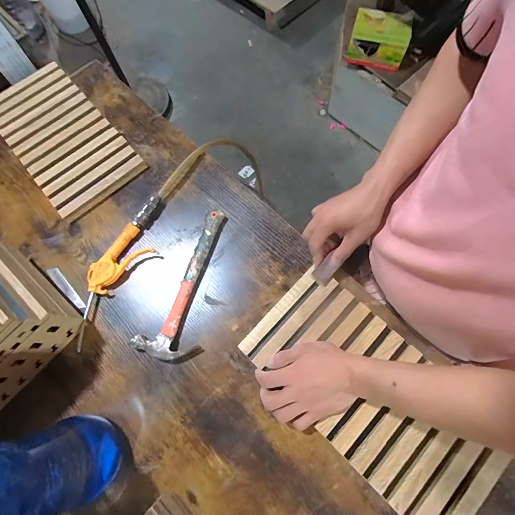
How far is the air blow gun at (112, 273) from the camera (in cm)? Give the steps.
Opposite edges: (157, 195), (78, 352)
Physical size ~ 30.5 cm
Size in pixels = sqrt((157 - 78)**2 + (352 - 195)**2) = 176 px
Focal length ~ 300 px
Distance from the camera = focal length * physical size / size in pixels = 300 * 30.5 / 176 = 52.0 cm
